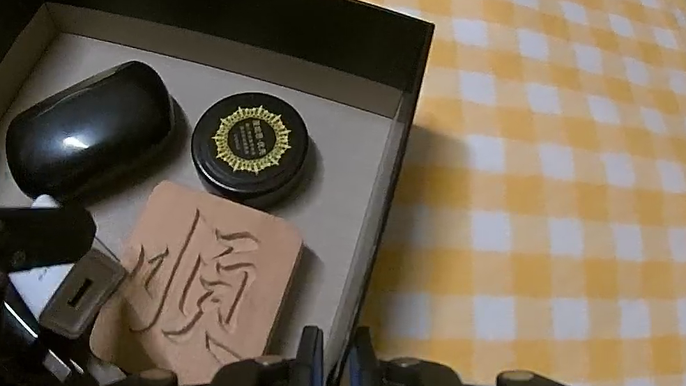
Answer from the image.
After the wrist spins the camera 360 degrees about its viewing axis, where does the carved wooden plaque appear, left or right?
Left
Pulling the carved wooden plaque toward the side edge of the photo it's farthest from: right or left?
Right
